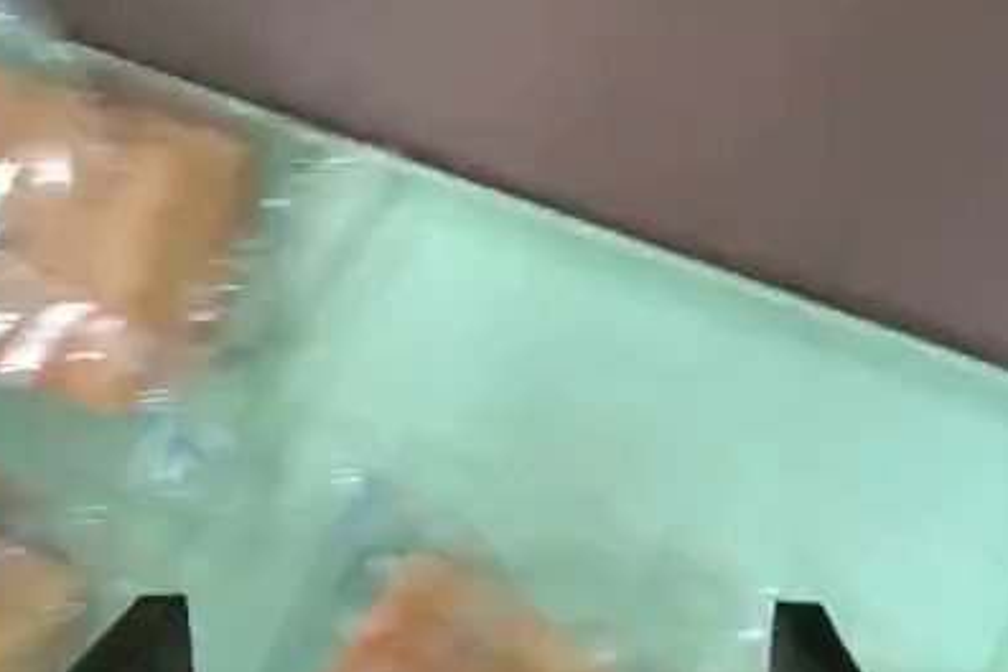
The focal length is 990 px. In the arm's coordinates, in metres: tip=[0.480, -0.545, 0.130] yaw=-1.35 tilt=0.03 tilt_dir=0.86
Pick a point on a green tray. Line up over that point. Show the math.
Green tray: pixel (561, 380)
Where the gripper would land: (525, 424)
Error right in the picture ≈ 0.010 m
Error up in the picture ≈ 0.012 m
Picture right, in the arm's axes = (cos(yaw), sin(yaw)) = (cos(-1.35), sin(-1.35)) = (0.219, -0.976)
Picture up, in the arm's axes = (-sin(yaw), cos(yaw)) = (0.976, 0.219)
Move = error right * picture right + error up * picture up = 0.010 * (0.219, -0.976) + 0.012 * (0.976, 0.219) = (0.014, -0.007) m
Goal = tip + move = (0.480, -0.545) + (0.014, -0.007) = (0.494, -0.552) m
Length of the move = sqrt(0.014^2 + (-0.007)^2) = 0.016 m
Lined up already (within 0.02 m)? 0.016 < 0.02, so yes
